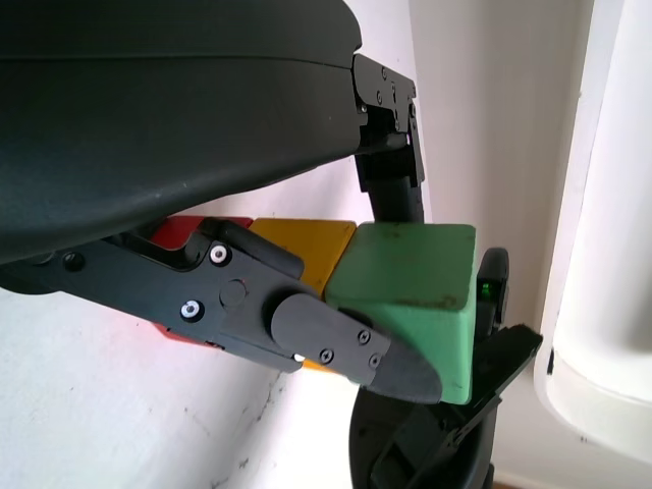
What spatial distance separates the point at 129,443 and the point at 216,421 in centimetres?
6.0

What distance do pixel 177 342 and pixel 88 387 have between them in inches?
1.82

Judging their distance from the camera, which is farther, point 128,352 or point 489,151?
point 489,151

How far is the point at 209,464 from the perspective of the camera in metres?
0.226

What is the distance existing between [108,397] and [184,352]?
4.3cm

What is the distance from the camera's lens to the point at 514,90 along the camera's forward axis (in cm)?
48.1

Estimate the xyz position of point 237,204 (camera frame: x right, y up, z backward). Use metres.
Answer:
(-0.049, 0.021, -0.225)

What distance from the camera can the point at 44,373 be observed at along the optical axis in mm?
139

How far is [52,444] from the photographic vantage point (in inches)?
5.67

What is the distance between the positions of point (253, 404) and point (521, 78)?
0.461 m

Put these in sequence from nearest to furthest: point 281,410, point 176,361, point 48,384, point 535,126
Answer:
point 48,384 < point 176,361 < point 281,410 < point 535,126

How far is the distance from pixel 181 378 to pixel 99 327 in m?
0.059

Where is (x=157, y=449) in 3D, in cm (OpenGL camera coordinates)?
(-8.0, -10.0, -19.0)

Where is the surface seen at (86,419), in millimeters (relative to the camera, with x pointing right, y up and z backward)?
(-94, -70, -155)

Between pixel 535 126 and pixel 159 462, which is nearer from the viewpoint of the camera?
pixel 159 462

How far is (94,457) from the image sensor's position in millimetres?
160

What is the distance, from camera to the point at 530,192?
1.851ft

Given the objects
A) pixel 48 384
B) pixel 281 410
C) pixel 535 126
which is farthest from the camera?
pixel 535 126

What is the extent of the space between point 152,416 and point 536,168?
1.770 feet

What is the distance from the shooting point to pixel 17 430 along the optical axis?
0.133 m

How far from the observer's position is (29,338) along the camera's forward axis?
0.435ft

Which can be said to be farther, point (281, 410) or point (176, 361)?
point (281, 410)

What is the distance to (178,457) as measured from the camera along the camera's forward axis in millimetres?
204
